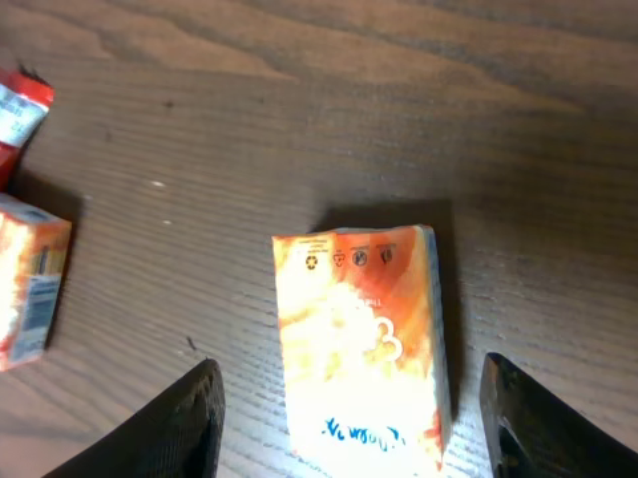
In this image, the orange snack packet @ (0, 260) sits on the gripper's left.
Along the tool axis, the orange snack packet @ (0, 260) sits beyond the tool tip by 9.8 cm.
